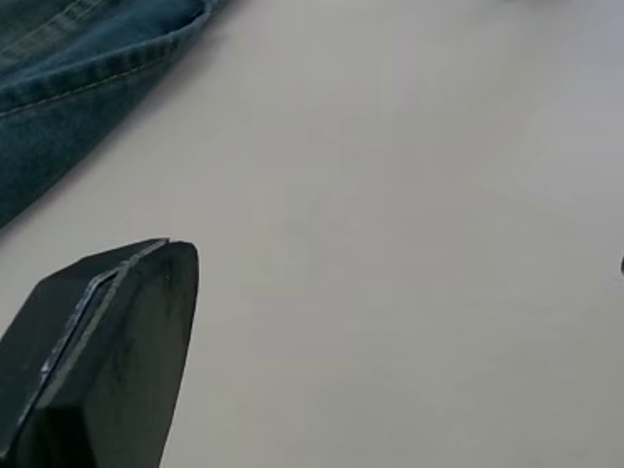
**Question:** For this image, is the spot at <7, 10> less than 200 mm away from the camera?
1: Yes 2: No
**Answer:** 2

**Question:** What distance separates the spot at <5, 238> from the camera?
1: 65 mm 2: 118 mm 3: 213 mm
**Answer:** 3

**Question:** Measure the straight-line distance from the spot at <5, 238> to the spot at <168, 91>.
1: 177 mm 2: 79 mm 3: 264 mm 4: 118 mm
**Answer:** 2

**Question:** how far away is the spot at <76, 293> from the camera in this shot
1: 151 mm 2: 72 mm 3: 50 mm 4: 104 mm
**Answer:** 2

**Question:** How far does the camera sit from the spot at <122, 40>?
1: 72 mm 2: 140 mm 3: 272 mm 4: 530 mm
**Answer:** 3

